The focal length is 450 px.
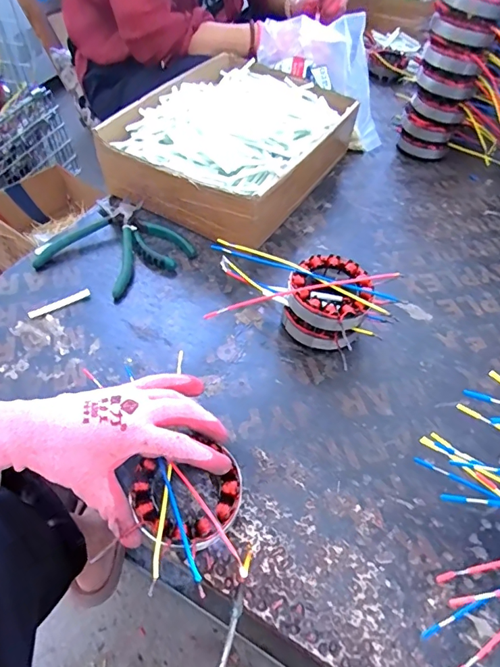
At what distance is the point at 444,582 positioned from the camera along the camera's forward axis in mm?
348

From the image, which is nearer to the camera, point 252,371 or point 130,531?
point 130,531

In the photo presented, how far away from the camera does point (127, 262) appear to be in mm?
530

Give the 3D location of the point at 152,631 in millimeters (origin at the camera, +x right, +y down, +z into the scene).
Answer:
(-173, 528, 789)

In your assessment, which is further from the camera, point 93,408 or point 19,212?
point 19,212

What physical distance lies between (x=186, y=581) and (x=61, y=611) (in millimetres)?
280

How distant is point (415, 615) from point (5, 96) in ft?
4.814

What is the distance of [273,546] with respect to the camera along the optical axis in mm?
356

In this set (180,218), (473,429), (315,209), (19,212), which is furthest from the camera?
(19,212)

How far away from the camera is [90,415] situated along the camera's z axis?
0.323 m

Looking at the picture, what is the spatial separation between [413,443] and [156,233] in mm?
388

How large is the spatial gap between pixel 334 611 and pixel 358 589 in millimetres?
25

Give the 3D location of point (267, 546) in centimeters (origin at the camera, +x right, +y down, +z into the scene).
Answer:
(1.4, 17.0, 35.6)

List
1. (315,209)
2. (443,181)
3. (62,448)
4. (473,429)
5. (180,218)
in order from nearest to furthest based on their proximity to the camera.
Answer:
1. (62,448)
2. (473,429)
3. (180,218)
4. (315,209)
5. (443,181)

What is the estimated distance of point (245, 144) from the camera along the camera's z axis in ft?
1.817

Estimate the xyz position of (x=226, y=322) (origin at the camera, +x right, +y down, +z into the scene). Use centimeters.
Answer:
(-2.7, -1.2, 49.4)

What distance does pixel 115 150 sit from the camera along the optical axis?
21.49 inches

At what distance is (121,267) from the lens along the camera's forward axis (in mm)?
524

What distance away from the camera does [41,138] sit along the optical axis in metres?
1.257

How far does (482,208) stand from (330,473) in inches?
19.48

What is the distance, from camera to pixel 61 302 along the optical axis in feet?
1.616

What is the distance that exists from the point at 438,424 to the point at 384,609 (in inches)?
6.92

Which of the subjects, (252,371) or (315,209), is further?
(315,209)
